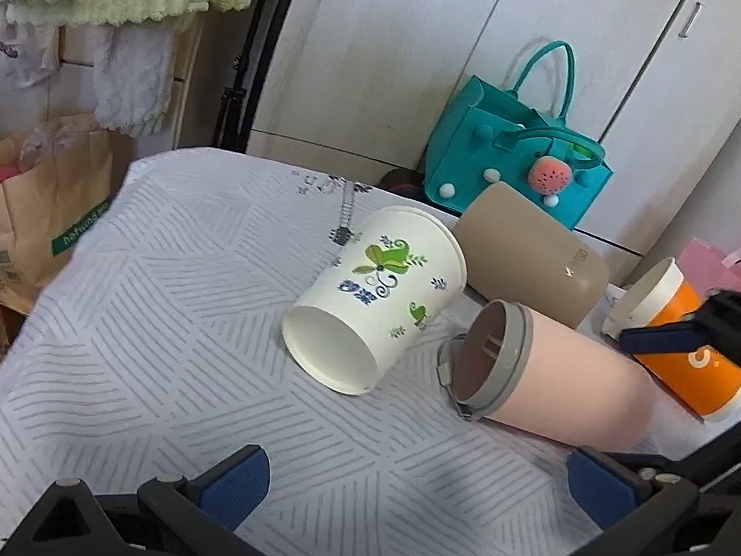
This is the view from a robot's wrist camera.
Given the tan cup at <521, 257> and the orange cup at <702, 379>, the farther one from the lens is the orange cup.
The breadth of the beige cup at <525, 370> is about 2.3 inches.
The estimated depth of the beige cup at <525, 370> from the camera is 8.6 inches.
